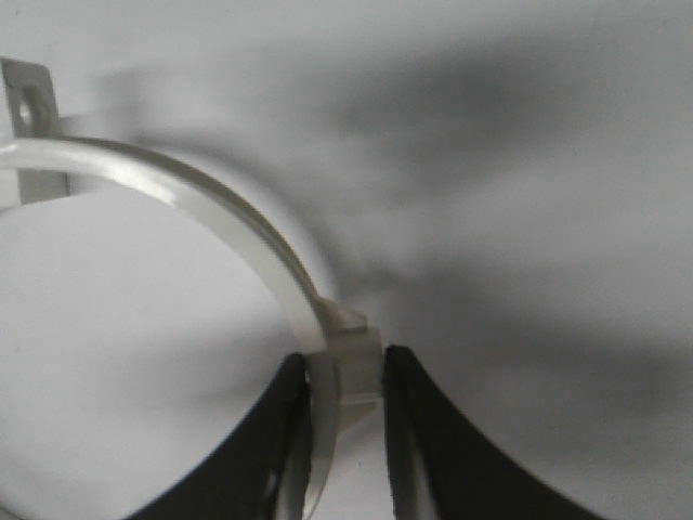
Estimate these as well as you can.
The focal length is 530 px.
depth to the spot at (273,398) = 9 cm
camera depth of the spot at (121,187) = 15 cm
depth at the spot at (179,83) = 14 cm
